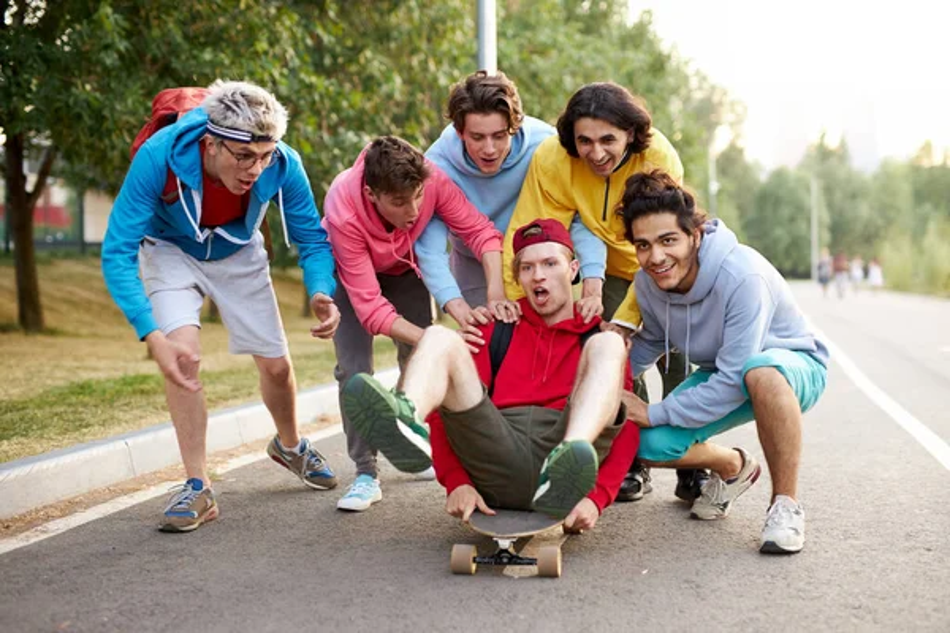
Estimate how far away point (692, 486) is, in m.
5.438
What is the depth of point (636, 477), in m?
5.598
